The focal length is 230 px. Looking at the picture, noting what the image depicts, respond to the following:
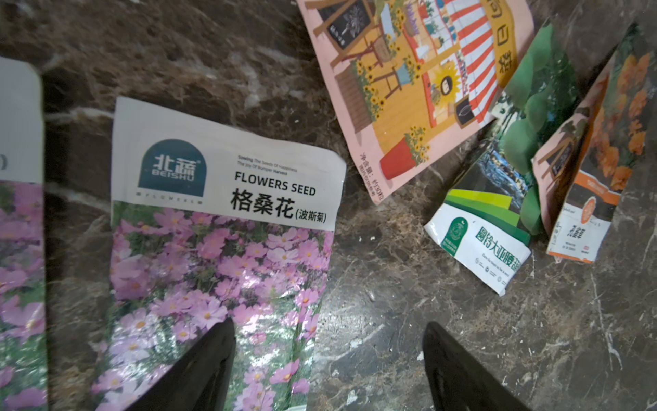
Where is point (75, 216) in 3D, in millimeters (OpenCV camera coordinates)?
(-112, 5, 103)

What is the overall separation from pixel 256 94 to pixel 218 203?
0.06 meters

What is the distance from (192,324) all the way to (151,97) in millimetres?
105

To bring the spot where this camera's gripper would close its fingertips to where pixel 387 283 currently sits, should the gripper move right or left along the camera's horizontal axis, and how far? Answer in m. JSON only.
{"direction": "right", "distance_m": 0.043}

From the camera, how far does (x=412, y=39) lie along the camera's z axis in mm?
141

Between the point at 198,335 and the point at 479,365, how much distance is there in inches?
4.85

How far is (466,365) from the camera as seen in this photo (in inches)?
2.73

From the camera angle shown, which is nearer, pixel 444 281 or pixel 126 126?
pixel 126 126

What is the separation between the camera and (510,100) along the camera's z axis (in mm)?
168

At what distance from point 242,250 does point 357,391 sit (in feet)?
0.42

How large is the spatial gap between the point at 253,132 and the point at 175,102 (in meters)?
0.04

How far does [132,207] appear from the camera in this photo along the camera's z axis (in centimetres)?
10.1

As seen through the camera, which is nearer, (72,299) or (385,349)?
(72,299)

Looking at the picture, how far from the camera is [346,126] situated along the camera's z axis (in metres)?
0.13

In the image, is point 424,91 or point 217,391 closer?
point 217,391

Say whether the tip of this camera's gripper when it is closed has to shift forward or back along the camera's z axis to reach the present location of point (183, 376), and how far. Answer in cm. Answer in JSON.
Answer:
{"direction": "back", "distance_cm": 2.9}

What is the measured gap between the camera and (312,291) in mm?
135

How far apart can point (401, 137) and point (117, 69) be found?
0.15 m

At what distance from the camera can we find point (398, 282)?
162mm

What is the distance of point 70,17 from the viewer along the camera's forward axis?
94 mm

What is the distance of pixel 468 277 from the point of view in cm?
18.6

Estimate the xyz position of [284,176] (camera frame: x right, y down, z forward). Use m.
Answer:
(-0.022, -0.015, 0.123)

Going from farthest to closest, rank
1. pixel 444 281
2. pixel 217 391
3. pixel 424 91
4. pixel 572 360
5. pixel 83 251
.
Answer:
pixel 572 360
pixel 444 281
pixel 424 91
pixel 83 251
pixel 217 391

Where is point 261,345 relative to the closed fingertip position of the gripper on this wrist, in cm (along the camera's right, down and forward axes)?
(-3.6, 2.3, 3.3)

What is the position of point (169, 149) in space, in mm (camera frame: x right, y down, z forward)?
(-71, -24, 104)

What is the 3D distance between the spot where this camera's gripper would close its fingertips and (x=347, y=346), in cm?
7.3

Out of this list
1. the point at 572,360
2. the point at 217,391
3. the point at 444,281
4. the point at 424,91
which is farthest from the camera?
the point at 572,360
